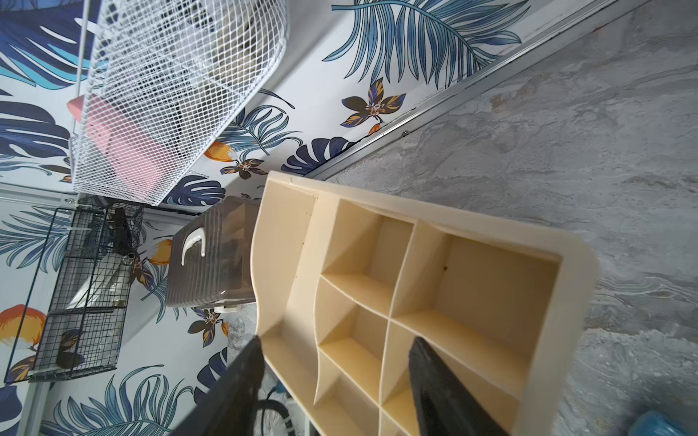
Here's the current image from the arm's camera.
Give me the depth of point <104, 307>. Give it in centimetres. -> It's roughly 53.2 cm from the lens.
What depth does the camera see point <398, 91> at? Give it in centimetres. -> Looks like 43.8 cm.
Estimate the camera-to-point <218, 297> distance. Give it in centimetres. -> Looks like 40.6 cm.
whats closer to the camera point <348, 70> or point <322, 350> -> Point <322, 350> sits closer.
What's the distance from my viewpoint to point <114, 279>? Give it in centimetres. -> Estimated at 54.6 cm.
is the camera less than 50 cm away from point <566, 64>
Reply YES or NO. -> YES
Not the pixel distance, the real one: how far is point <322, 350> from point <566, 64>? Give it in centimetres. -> That's roughly 43.7 cm.
